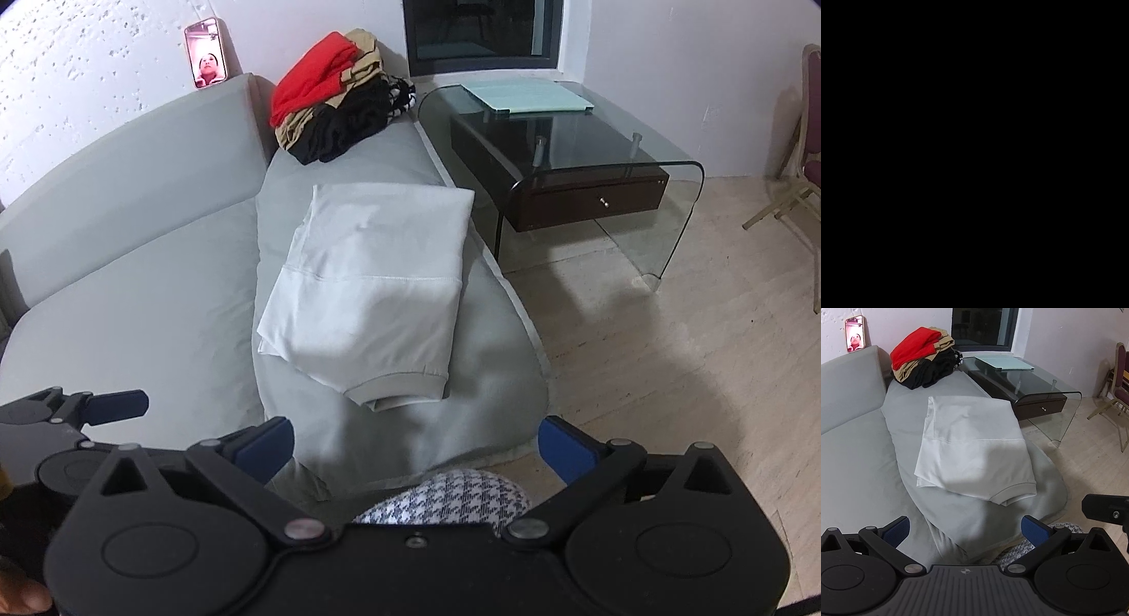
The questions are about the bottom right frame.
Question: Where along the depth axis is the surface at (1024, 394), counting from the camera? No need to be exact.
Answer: ~60 cm

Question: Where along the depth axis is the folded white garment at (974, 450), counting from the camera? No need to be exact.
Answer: ~33 cm

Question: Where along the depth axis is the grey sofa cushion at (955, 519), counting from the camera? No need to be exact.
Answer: ~29 cm

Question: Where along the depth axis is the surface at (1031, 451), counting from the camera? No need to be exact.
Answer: ~34 cm

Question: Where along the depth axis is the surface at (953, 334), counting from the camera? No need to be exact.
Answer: ~73 cm

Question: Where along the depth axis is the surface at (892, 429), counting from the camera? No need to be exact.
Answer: ~47 cm

